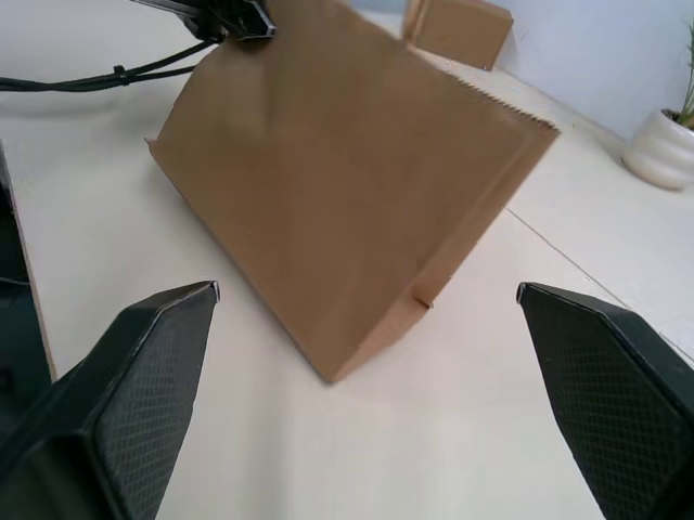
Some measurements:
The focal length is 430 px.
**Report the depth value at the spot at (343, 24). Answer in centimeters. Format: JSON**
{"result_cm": 20.3}

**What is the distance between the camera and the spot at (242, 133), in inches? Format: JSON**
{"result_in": 9.1}

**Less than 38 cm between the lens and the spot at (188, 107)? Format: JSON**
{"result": true}

